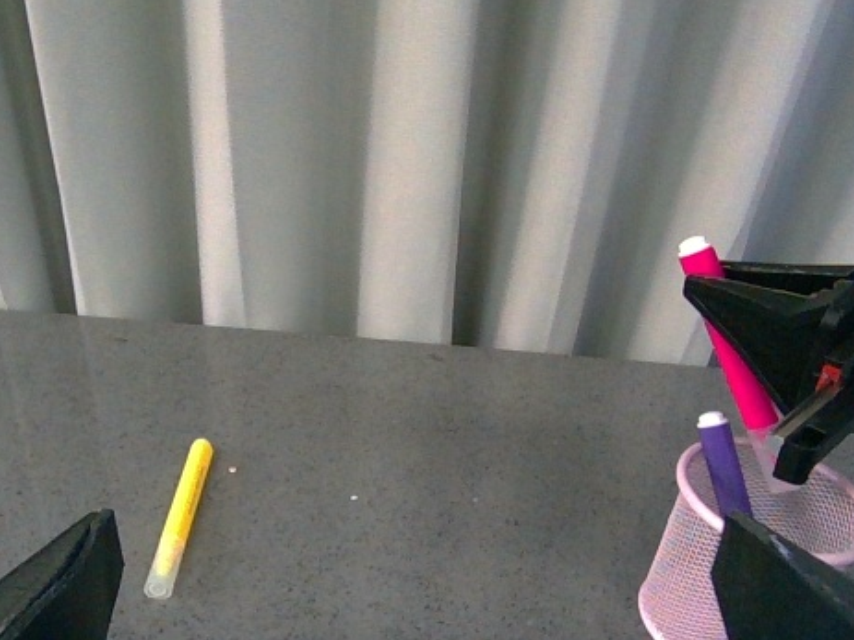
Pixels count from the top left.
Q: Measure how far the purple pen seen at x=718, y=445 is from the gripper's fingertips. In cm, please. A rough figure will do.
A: 32 cm
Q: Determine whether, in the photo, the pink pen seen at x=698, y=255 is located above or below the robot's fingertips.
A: Above
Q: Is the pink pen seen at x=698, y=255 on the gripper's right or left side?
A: Right
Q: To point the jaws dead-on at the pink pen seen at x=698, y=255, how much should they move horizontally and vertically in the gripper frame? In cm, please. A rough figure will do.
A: 14 cm right and 4 cm down
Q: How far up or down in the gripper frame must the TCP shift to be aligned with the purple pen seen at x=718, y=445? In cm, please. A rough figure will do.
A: 14 cm down
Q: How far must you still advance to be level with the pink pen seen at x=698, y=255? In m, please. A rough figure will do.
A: 0.22 m
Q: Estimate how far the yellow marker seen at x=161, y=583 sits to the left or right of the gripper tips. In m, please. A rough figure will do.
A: 0.11 m left
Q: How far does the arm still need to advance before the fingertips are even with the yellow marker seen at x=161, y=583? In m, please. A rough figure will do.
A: 0.22 m
